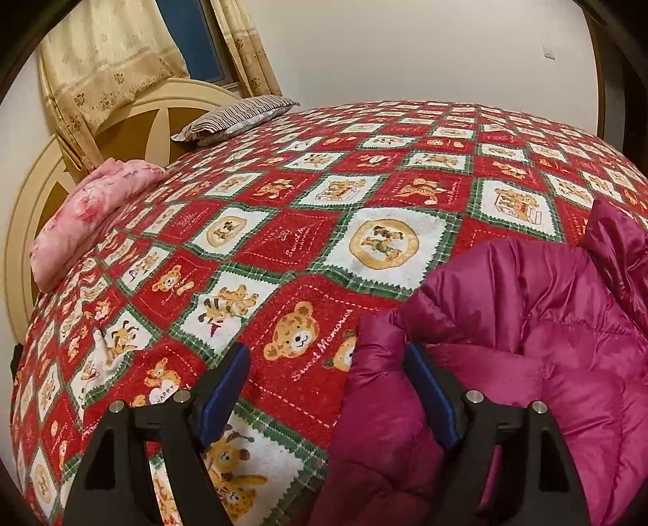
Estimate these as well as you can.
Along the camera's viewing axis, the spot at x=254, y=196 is 32.0 cm out.
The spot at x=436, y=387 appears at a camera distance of 7.8 cm.
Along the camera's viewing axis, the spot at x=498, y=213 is 17.3 cm out.
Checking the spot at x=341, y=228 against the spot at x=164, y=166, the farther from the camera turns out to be the spot at x=164, y=166.
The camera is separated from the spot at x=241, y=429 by 11.1 cm.
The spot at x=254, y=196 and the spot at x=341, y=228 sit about 17.4 cm from each other.
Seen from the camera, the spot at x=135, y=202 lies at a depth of 59.9 cm.
